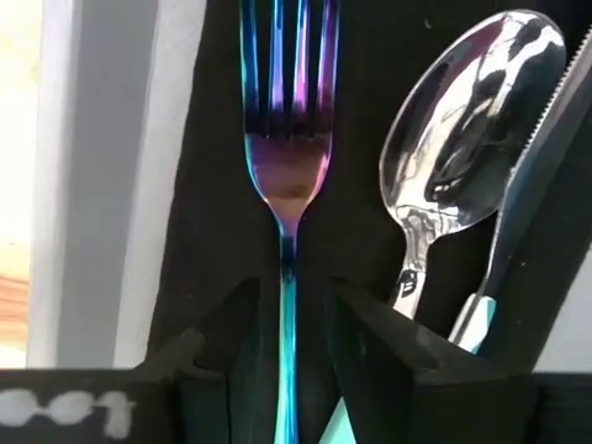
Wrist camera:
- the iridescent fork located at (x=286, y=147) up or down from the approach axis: Up
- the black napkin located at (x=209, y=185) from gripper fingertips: 4.2 cm
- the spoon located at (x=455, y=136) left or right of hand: Right
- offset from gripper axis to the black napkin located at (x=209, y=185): Left 2.6 cm, then up 2.6 cm
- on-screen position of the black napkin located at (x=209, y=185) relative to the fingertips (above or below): Above
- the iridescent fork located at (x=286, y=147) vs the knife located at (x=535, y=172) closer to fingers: The iridescent fork
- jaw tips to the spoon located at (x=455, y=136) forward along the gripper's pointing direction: 1.6 cm
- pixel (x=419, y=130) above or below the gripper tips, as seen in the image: Above
